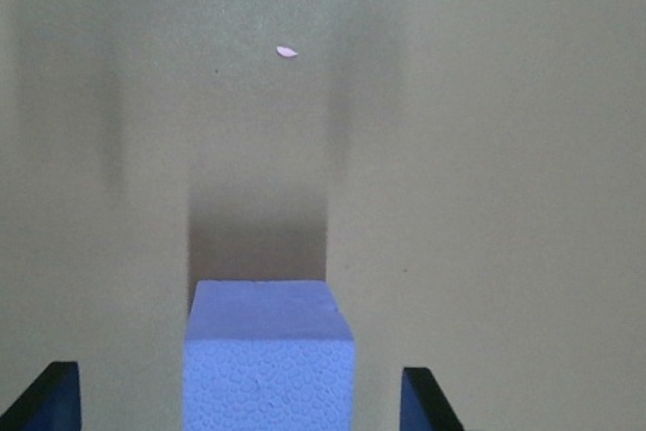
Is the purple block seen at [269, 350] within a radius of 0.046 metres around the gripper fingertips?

Yep.

